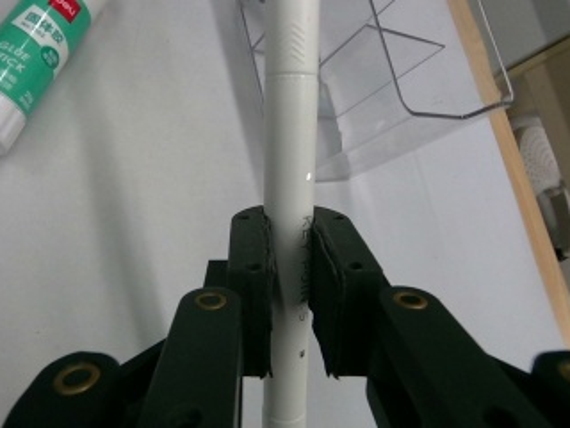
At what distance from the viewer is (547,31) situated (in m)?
1.22

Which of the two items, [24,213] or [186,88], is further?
[186,88]

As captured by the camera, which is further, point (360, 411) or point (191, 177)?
point (360, 411)

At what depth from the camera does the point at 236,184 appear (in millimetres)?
203

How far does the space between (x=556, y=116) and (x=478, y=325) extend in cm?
126.2

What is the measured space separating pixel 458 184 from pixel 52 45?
30.0 cm

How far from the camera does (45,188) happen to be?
0.488 ft

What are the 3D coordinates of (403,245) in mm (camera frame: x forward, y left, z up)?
(269, -79, -21)

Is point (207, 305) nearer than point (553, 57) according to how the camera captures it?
Yes

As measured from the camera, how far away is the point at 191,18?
8.43 inches

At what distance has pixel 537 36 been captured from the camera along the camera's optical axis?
4.066 ft

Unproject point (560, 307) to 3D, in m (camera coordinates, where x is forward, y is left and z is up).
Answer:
(0.419, -0.282, -0.096)

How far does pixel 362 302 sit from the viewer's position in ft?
0.24

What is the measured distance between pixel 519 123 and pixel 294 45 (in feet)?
6.87

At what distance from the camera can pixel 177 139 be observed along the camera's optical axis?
0.622ft

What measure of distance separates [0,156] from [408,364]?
0.526ft

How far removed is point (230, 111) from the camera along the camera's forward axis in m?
0.21
